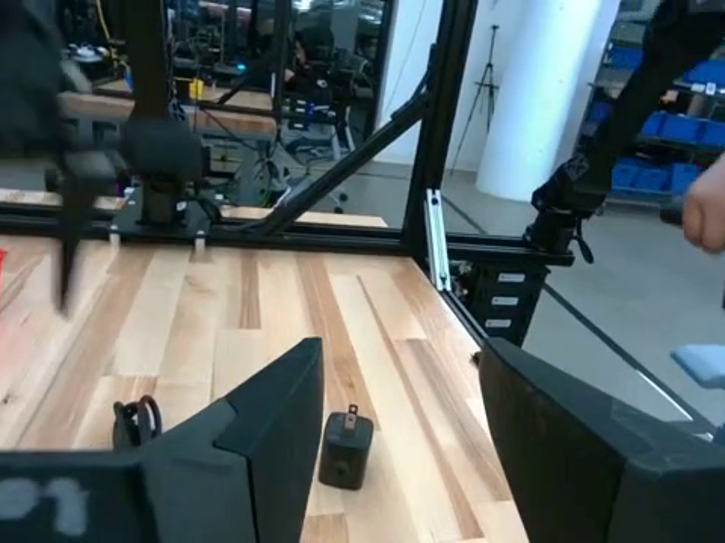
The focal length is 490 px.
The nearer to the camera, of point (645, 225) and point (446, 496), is point (446, 496).
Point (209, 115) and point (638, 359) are 2.15 meters apart.
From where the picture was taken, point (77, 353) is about 0.42 meters away.
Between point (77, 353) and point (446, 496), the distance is 0.33 meters.
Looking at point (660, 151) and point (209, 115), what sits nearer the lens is point (209, 115).
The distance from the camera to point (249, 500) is 0.06 meters.
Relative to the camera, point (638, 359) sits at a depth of 2.25 meters.
